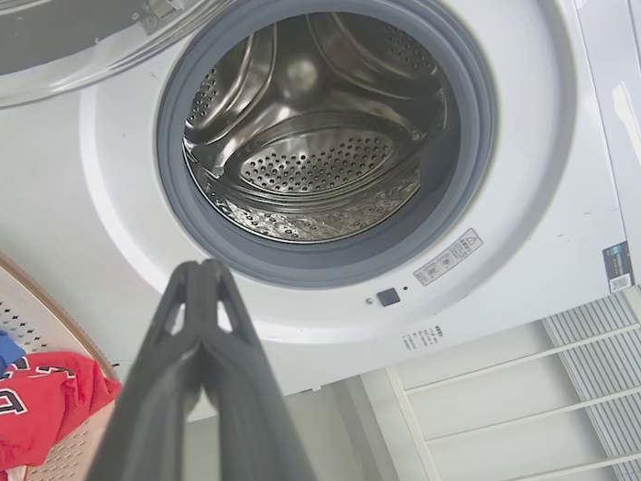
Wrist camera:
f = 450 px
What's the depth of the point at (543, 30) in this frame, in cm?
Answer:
Roughly 43.9 cm.
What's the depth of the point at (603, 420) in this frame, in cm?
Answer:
Roughly 188.8 cm.
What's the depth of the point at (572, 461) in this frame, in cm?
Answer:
Roughly 189.4 cm.
